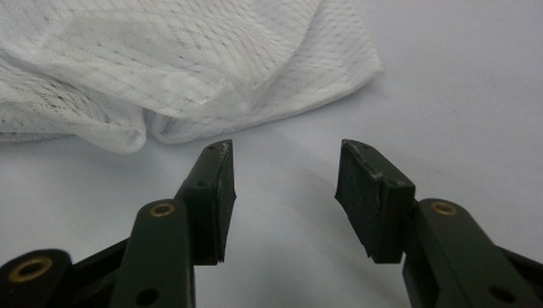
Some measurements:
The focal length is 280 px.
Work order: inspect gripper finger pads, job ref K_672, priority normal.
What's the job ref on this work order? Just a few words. K_672
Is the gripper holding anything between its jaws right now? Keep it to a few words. No, jaws are empty.
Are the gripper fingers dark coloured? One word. Yes
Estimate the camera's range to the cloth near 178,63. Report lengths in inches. 4.9 inches.
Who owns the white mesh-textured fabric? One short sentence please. I can't tell who owns it from the photo.
